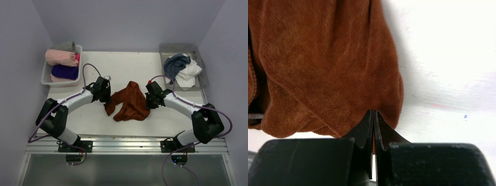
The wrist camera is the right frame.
[INFO] the towel at (x=325, y=66) left or right of hand: left
[INFO] the towel at (x=325, y=66) forward separation from the fingertips along the gripper's pointing direction (cm): 3.8
